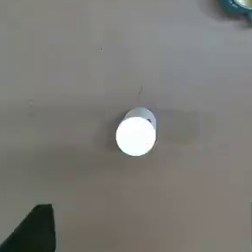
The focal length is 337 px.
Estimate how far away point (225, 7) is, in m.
0.579
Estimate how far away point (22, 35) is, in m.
0.580
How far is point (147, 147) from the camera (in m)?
0.493
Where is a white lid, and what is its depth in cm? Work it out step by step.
Position in the image: (136, 136)
Opposite edges: (116, 136), (155, 136)
Span in the image = 155 − 116 = 39 px
Physical span ≈ 5.7 cm
Distance from the camera = focal length × physical span ÷ span in the image = 337 × 5.7 ÷ 39 = 49.3 cm
